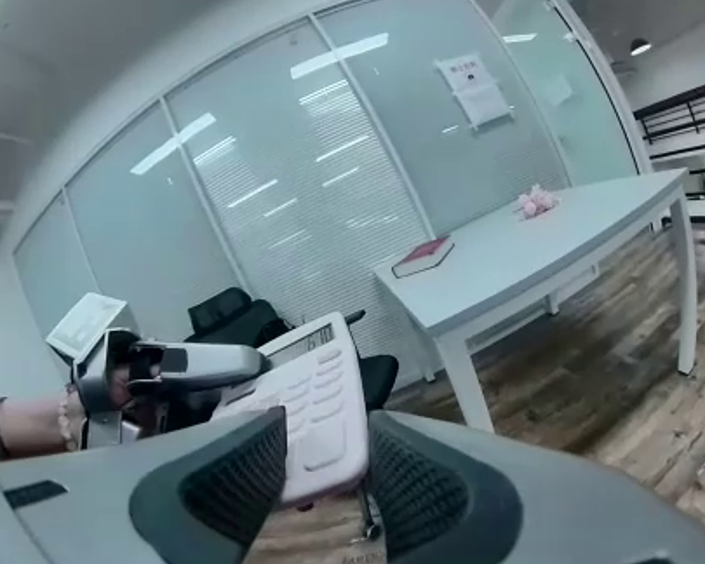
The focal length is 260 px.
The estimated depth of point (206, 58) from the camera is 50.5 in.
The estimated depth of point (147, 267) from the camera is 58.0 in.
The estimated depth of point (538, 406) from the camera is 40.1 in.
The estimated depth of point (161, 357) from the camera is 6.6 in.
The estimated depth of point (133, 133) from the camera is 52.2 in.
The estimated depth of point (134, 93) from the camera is 50.2 in.
